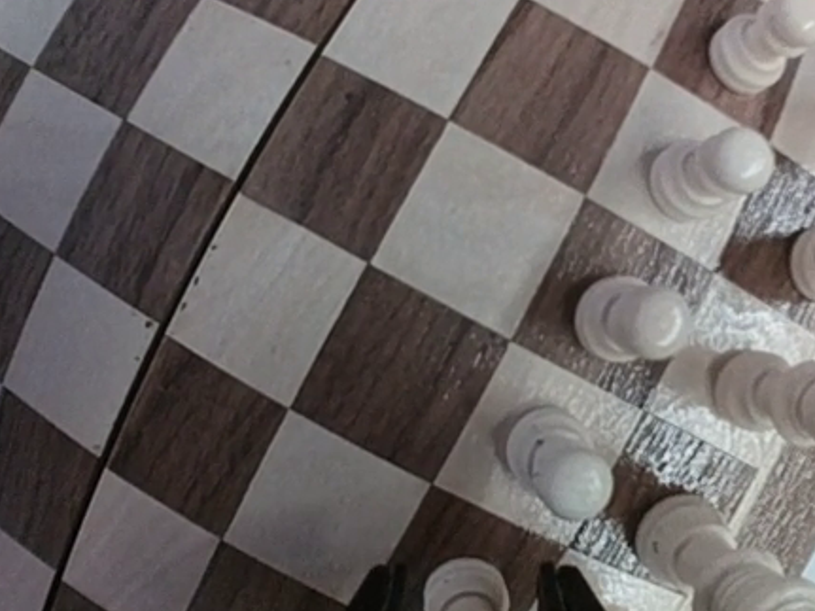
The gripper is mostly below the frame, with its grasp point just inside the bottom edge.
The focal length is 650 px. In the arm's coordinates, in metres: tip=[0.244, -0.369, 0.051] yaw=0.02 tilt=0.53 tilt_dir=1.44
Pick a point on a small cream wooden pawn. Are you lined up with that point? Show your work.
Small cream wooden pawn: pixel (753, 46)
Spot straight below the gripper: (465, 546)
Error right in the image ~ 0.055 m
Error up in the image ~ 0.095 m
Image right, in the arm's axes = (cos(yaw), sin(yaw)) = (cos(0.02), sin(0.02)) = (1.000, 0.020)
Image up, in the arm's axes = (-sin(yaw), cos(yaw)) = (-0.020, 1.000)
Move = error right * image right + error up * image up = 0.055 * (1.000, 0.020) + 0.095 * (-0.020, 1.000) = (0.053, 0.096) m
Target = tip + move = (0.244, -0.369) + (0.053, 0.096) = (0.297, -0.273) m
Length of the move = sqrt(0.053**2 + 0.096**2) = 0.110 m
Lined up (within 0.02 m)? 0.110 >= 0.02, so no
